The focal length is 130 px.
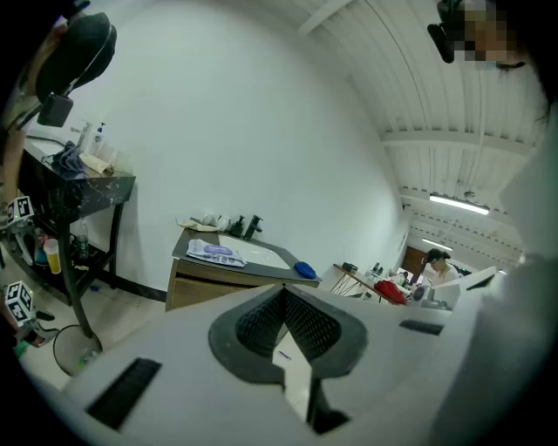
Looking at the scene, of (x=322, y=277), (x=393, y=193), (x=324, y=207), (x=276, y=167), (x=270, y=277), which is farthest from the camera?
(x=393, y=193)

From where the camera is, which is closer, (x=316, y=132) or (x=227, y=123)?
(x=227, y=123)

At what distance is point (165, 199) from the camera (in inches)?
24.78

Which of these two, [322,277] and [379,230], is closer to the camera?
[322,277]

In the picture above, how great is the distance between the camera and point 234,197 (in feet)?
2.753

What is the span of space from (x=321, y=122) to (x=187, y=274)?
1.403 m

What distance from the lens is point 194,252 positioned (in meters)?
0.397

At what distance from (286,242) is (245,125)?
3.161 feet

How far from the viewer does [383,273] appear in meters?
2.561

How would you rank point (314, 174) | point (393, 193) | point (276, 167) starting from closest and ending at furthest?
point (276, 167) → point (314, 174) → point (393, 193)

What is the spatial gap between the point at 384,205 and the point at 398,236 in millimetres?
2094

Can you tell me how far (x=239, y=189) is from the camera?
0.838 m

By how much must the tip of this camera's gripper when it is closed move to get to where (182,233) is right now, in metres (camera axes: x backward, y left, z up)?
(-0.380, 0.431, 0.001)

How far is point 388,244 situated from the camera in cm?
272.7

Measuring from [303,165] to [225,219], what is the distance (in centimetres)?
73.9

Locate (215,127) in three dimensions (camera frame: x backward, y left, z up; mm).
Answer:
(-650, 393, 573)

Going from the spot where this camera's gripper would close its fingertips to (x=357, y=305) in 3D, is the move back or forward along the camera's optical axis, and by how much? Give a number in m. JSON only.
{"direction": "back", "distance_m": 0.048}

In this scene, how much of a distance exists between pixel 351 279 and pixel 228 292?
2.203 meters

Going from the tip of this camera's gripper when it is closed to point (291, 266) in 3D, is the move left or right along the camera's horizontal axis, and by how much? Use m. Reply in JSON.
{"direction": "right", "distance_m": 0.062}

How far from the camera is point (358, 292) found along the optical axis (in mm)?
2533

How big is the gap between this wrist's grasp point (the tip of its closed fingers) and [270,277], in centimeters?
48.9

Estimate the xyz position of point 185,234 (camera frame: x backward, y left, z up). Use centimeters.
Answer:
(-50.0, 41.6, -5.7)

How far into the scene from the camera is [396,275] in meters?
2.623

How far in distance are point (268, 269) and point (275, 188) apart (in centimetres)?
59.2

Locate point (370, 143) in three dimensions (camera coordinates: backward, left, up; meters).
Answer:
(-1.400, -1.190, 1.048)

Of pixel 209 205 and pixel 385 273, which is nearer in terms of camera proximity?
pixel 209 205

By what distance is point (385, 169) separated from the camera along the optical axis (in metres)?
1.782
